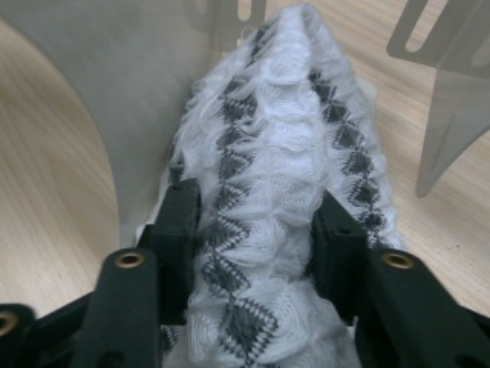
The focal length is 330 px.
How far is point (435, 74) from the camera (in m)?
0.17
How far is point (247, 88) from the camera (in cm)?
9.4
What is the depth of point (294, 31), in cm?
10.0
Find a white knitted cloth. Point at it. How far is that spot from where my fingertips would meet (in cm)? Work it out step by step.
Where the fingertips would meet: at (240, 203), depth ≈ 11.2 cm
White knitted cloth: at (276, 141), depth ≈ 8.5 cm
Ahead = object depth - fingertip depth = 8.5 - 11.2 = -2.7 cm
Right of the fingertips ≈ 0.7 cm
Down from the fingertips ≈ -1.7 cm
Distance = √(ahead² + right² + down²) = √((-2.7)² + 0.7² + (-1.7)²) = 3.3 cm
